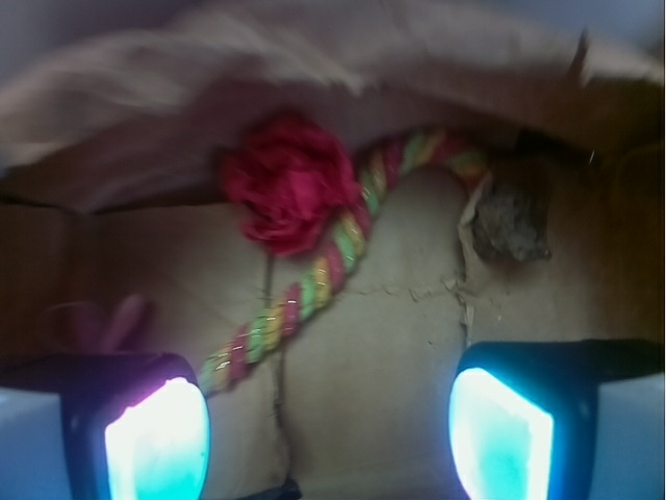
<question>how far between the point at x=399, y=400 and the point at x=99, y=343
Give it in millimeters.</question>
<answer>Approximately 168 millimeters.</answer>
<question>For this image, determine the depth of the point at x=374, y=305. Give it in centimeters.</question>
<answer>The depth is 19.7 centimeters.</answer>
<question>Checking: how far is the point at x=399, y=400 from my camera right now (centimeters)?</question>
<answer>Approximately 18.8 centimeters.</answer>
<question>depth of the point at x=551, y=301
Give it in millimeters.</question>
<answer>Its depth is about 192 millimeters.</answer>
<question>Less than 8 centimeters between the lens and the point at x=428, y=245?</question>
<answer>no</answer>
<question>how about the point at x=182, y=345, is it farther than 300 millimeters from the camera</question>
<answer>no</answer>
